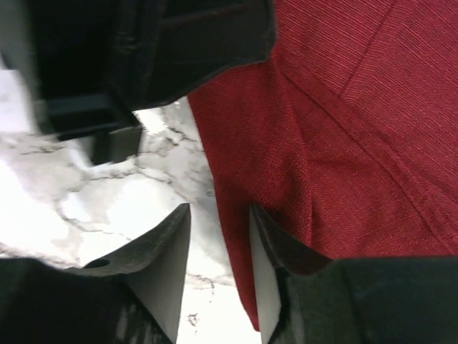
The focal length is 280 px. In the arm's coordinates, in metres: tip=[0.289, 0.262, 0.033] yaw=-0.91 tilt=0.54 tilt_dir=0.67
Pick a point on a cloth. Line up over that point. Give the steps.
Cloth: at (334, 132)
Going straight down, the gripper lands at: (219, 208)
Offset right in the picture ≈ 0.061 m
Offset up in the picture ≈ 0.038 m
Picture right, in the arm's axes = (cos(yaw), sin(yaw)) = (cos(-0.91), sin(-0.91)) = (0.614, -0.790)
Picture up, in the arm's axes = (-sin(yaw), cos(yaw)) = (0.790, 0.614)
Move = offset right × picture right + offset up × picture up = 0.061 × (0.614, -0.790) + 0.038 × (0.790, 0.614) = (0.067, -0.025) m
Target = tip + move = (0.289, 0.262) + (0.067, -0.025) = (0.356, 0.237) m
Length of the move = √(0.067² + (-0.025)²) = 0.072 m
Lined up already (within 0.02 m)? 0.072 ≥ 0.02, so no
